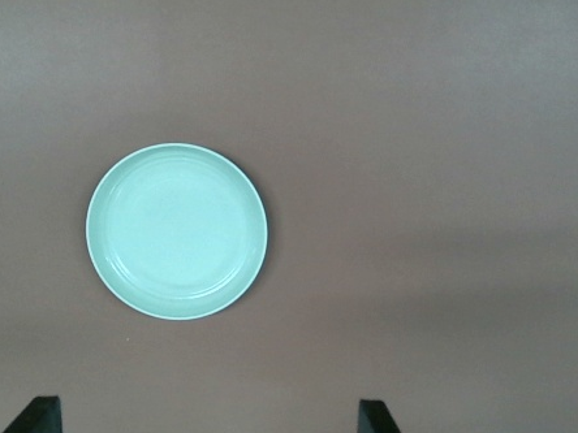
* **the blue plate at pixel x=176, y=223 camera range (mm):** 573
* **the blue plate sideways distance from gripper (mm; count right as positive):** -67
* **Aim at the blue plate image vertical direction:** up
